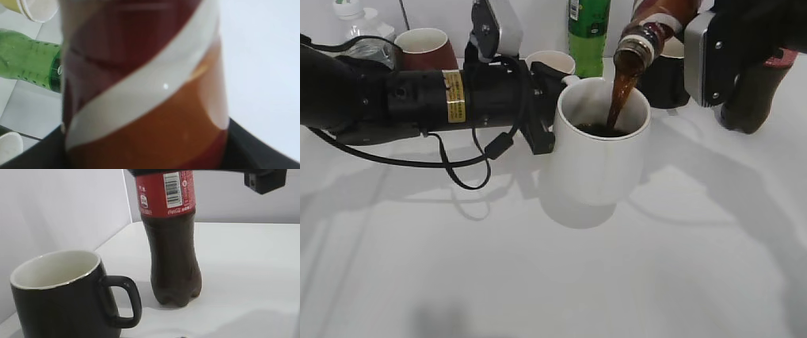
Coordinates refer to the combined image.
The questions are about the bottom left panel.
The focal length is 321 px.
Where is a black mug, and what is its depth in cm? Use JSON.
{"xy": [64, 309], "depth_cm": 27.9}
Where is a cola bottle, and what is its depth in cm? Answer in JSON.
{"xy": [174, 240], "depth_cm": 34.1}
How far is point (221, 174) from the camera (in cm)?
61.5
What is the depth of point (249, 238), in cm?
55.0
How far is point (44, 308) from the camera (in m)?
0.275
